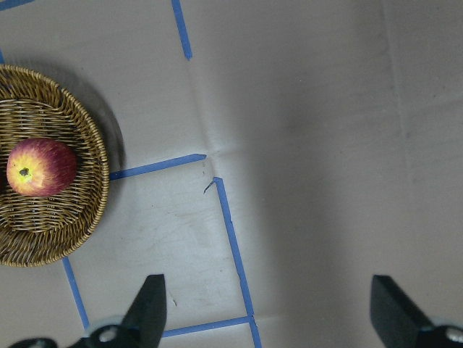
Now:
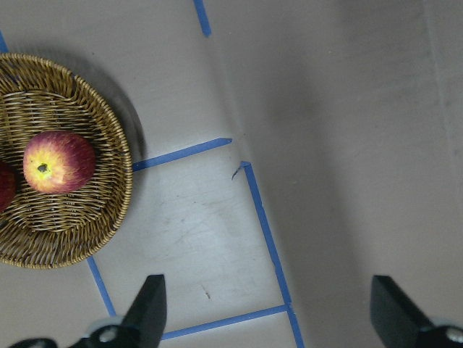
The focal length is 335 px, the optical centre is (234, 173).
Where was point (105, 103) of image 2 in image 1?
[88, 115]
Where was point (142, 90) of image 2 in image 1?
[124, 105]
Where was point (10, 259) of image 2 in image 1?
out of view
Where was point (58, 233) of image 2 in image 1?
[36, 234]
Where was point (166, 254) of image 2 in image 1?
[138, 261]
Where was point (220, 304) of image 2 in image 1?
[186, 312]
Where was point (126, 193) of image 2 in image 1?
[101, 200]
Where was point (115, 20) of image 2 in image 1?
[104, 40]
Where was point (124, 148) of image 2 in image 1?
[103, 158]
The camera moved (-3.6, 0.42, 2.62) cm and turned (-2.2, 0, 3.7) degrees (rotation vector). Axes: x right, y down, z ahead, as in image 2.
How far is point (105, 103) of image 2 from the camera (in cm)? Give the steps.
Same point in image 1: (88, 115)
Lens distortion: small
Without the rotation = (88, 115) rotated by (2.2, 0, -3.7) degrees = (83, 111)
Parallax in x = 83 - 105 = -22 px
Pixels from centre = 83 - 234 = -151 px
Depth = (focal length · move right - pixels from centre · move ahead) / parallax = (335 · (-3.6) - (-151) · 2.62) / (-22) = (-1206 - (-395.62)) / (-22) = -810.38 / (-22) = 36.8 cm
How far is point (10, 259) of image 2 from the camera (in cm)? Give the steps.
Same point in image 1: out of view, so can't triangulate
Depth ≈ 41.5 cm
